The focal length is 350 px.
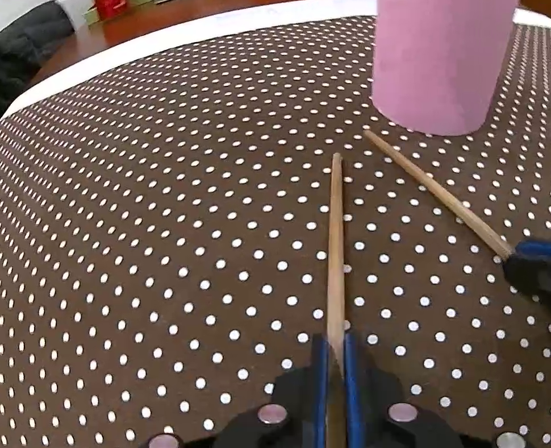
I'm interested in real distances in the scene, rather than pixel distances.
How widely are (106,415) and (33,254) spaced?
0.11 meters

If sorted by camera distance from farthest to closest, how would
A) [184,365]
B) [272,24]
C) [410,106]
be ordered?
[272,24] > [410,106] > [184,365]

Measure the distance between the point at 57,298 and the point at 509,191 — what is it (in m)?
0.25

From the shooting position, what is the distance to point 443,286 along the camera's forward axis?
133 mm

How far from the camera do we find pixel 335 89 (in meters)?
0.23

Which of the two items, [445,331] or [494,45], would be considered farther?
[494,45]

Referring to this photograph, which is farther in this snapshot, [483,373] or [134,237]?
[134,237]

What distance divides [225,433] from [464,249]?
5.04 inches

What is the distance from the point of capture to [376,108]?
0.698 feet

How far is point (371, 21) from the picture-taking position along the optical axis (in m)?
0.32

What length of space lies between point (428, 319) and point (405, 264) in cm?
2.7

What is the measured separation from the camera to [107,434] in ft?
0.37

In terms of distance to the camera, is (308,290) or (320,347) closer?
(320,347)

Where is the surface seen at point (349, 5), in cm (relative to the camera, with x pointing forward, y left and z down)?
(35.2, -7.6, -26.2)

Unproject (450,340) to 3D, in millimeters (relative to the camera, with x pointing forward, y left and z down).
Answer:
(118, -67, 45)

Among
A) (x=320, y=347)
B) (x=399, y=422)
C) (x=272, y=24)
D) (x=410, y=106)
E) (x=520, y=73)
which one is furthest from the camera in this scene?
(x=272, y=24)

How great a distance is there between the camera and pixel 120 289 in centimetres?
15.5

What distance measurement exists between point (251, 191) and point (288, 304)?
6.6 centimetres

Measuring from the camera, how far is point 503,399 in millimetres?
99

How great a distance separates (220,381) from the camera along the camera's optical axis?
0.12 meters

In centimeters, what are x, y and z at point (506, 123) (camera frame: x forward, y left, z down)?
(19.5, -15.5, -7.4)

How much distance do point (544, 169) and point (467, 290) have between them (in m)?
0.11

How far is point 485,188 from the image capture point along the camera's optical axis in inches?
6.35
